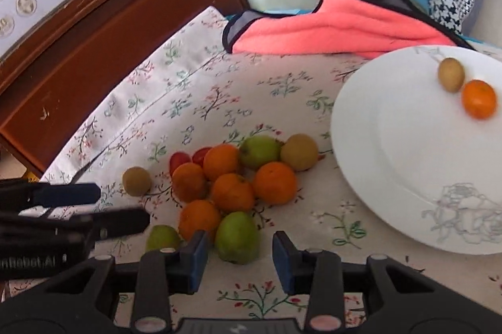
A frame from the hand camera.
Q1. Verify: width of the green pear-shaped fruit near (238, 237) > 7 cm? Reply YES or NO.
A1. NO

Q2. Which would the camera see as farther away: the dark wooden ledge near (122, 32) or the round white ceramic plate near (401, 187)?
A2. dark wooden ledge

Q3. Estimate how far the green pear-shaped fruit near (238, 237) lies from the folded pink cloth near (341, 28) in the physical scene. [cm]
A3. 25.0

Q4. How far off is the brownish round fruit near (451, 74) from whoever took this picture? [cm]
A4. 19.1

